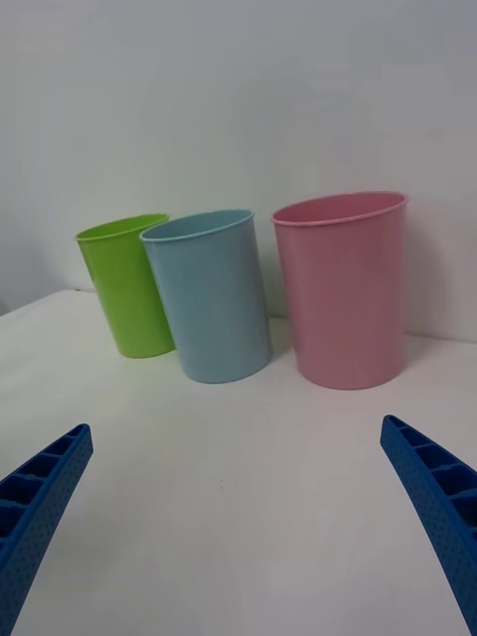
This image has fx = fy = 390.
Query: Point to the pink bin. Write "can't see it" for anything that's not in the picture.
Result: column 343, row 298
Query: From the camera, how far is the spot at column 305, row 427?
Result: 459 millimetres from the camera.
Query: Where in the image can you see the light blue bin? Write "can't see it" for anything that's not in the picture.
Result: column 213, row 298
